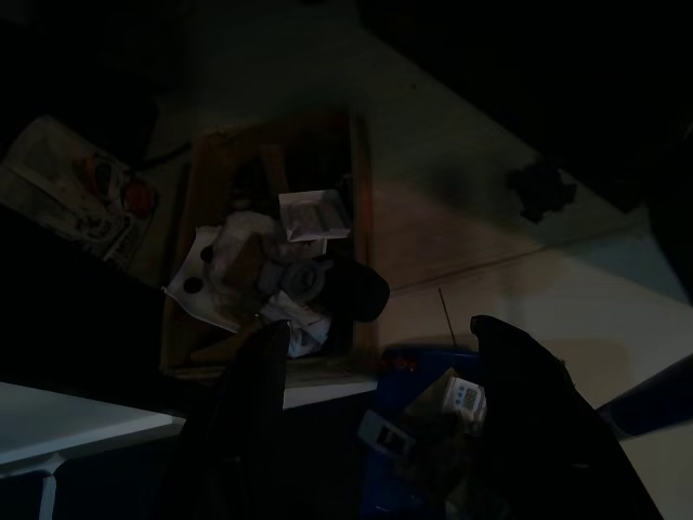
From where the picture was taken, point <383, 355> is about 68 cm away.
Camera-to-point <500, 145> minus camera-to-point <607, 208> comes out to 12 cm.
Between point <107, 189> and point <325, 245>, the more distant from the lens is point <107, 189>.
